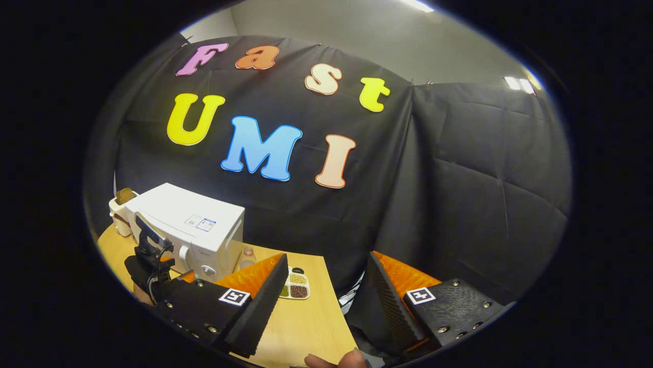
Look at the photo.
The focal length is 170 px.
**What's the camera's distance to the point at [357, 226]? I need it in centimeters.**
roughly 89.5 centimeters

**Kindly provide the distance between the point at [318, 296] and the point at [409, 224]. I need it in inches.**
roughly 21.3 inches

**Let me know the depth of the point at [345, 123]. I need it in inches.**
roughly 30.8 inches

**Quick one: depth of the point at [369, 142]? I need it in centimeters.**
roughly 83.2 centimeters

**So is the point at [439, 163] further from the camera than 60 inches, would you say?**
no

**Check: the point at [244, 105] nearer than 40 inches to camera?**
yes

